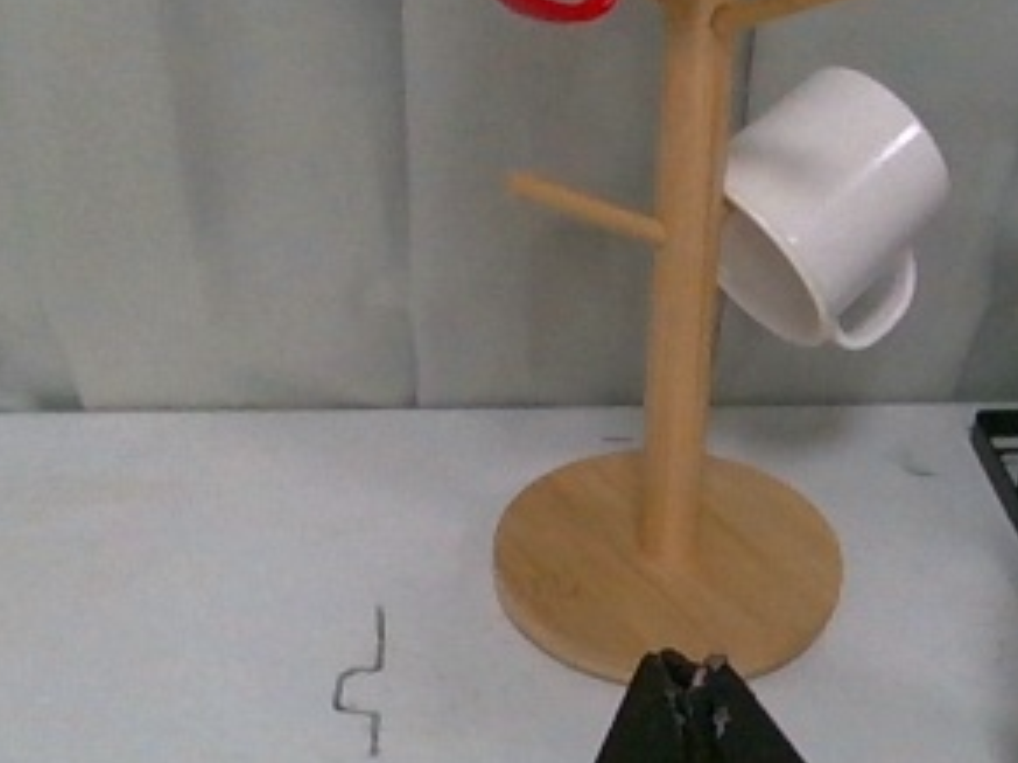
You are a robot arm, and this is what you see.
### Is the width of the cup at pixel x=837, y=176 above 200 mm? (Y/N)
N

